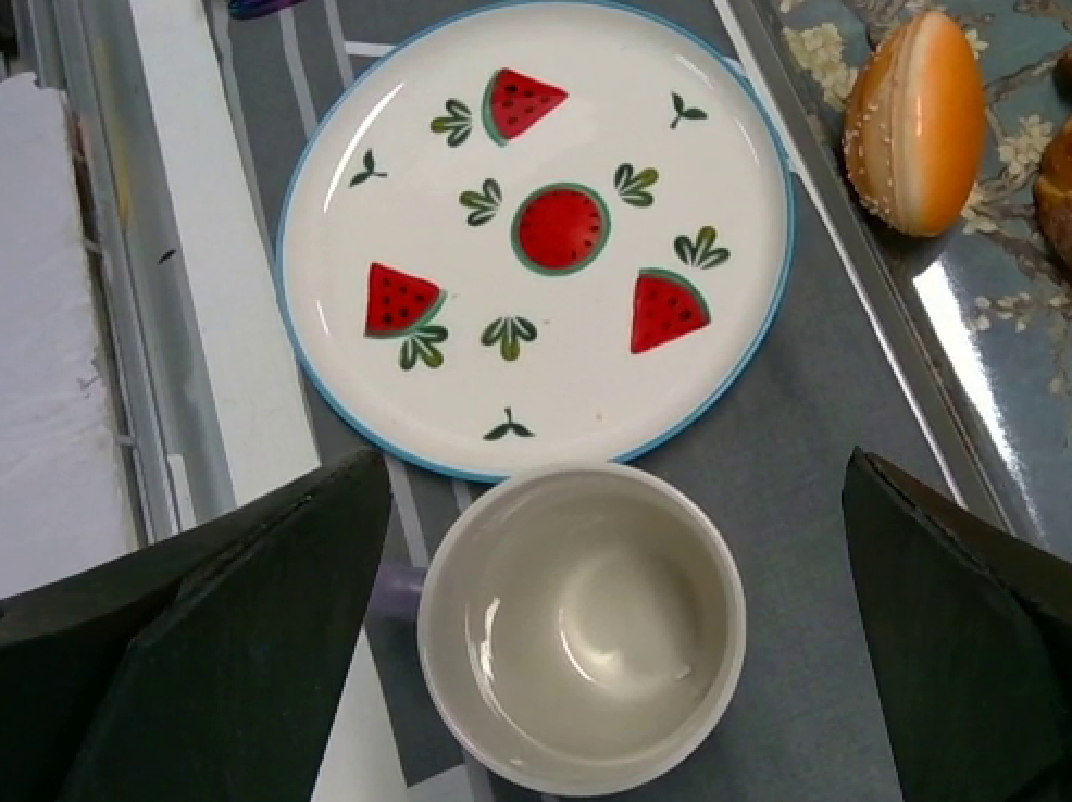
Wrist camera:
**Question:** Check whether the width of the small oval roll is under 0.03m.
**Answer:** no

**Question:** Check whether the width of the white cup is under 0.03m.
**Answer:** no

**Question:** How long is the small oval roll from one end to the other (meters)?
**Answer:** 0.079m

